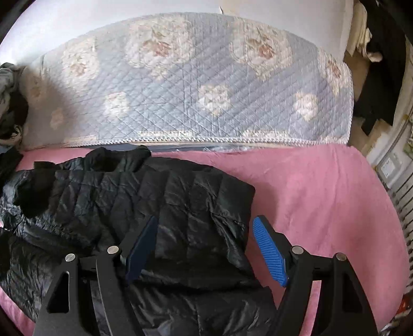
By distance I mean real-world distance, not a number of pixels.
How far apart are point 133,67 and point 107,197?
0.361 meters

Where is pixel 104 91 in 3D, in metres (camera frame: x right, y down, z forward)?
(-0.312, -0.240, 0.393)

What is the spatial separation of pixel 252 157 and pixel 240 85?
20.3 centimetres

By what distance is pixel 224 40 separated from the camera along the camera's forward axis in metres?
0.347

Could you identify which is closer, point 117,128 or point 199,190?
point 199,190

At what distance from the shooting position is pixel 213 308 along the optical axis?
0.429 feet

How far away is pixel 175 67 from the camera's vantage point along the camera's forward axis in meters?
0.381

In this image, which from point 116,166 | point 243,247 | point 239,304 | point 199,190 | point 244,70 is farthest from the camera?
point 244,70

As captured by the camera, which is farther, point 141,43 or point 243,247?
point 141,43

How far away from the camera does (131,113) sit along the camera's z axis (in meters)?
0.421

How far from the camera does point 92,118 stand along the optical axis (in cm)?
41.4

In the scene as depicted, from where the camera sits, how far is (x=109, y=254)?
6.7 cm

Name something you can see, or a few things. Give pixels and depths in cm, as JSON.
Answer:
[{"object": "pink bed cover", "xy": [324, 197], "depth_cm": 28.9}]

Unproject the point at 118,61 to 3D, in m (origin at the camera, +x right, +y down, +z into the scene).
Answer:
(-0.259, -0.315, 0.355)

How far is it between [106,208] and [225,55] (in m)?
0.459

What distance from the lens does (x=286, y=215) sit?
28.8 cm

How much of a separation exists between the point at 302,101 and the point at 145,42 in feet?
1.636

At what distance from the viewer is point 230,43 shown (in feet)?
1.153
